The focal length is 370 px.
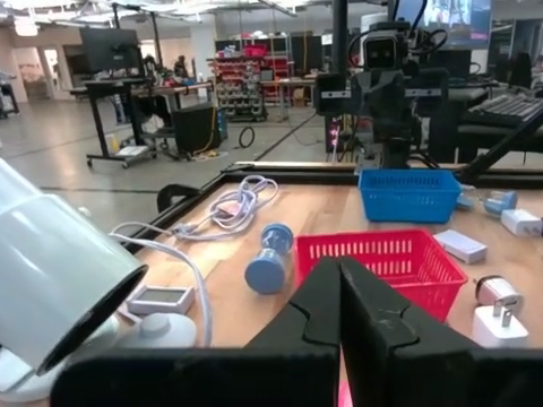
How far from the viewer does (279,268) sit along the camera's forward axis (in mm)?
403

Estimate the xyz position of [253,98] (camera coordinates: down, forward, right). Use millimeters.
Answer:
(-1404, 4972, -221)

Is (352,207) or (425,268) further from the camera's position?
(352,207)

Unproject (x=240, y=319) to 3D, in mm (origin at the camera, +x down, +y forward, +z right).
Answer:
(118, 377, -31)

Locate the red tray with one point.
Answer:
(377, 262)

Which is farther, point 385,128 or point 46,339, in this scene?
point 385,128

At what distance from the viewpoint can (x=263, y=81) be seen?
16.019 feet

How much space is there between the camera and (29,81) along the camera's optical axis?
509.3cm

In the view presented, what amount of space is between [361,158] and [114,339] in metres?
0.56

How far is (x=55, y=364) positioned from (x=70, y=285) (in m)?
0.09

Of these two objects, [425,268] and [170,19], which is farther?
[170,19]

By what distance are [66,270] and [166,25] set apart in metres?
5.15

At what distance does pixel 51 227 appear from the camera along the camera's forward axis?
28.8cm

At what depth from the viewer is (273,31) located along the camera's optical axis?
4802 millimetres

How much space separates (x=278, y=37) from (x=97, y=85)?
7.493ft

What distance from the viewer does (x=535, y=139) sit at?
32.16 inches

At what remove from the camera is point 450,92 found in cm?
99.5

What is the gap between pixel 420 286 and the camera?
309mm
